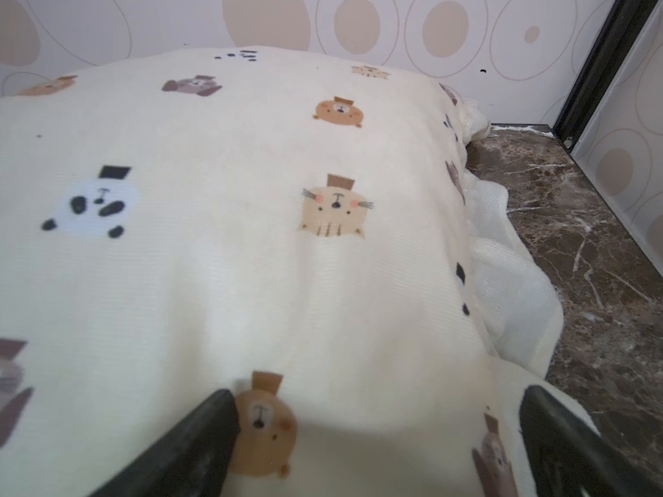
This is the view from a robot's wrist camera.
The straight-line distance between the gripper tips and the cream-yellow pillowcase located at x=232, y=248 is 7.1 cm.
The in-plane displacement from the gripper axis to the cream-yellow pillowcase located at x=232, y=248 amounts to 5.3 cm to the left and 3.7 cm up.
